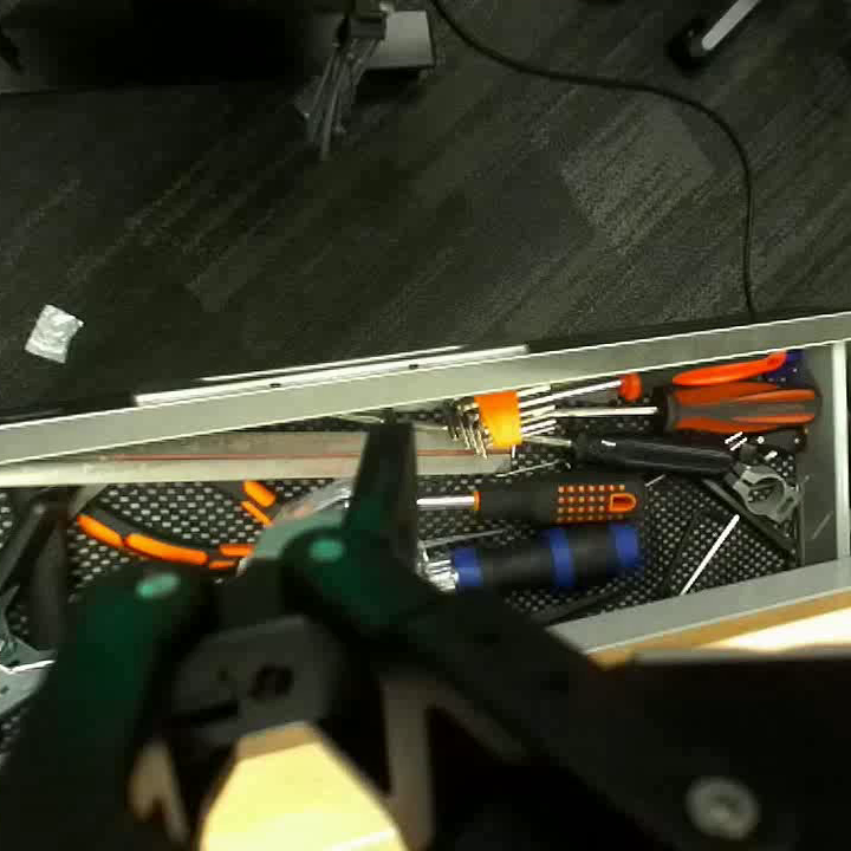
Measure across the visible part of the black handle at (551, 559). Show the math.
Physical size ≈ 11.9 cm
Opposite edges: (455, 567), (639, 552)
Apparent size = √((639 - 455)² + (567 - 552)²) = 185 px
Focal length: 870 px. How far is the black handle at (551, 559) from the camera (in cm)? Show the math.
Depth = focal length · physical size / apparent size = 870 · 11.9 / 185 = 56.0 cm
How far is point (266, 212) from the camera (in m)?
1.13
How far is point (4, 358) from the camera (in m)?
1.07
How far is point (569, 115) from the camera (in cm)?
120.6
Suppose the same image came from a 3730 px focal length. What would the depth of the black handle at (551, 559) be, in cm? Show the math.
Depth = focal length · physical size / apparent size = 3730 · 11.9 / 185 = 239.9 cm
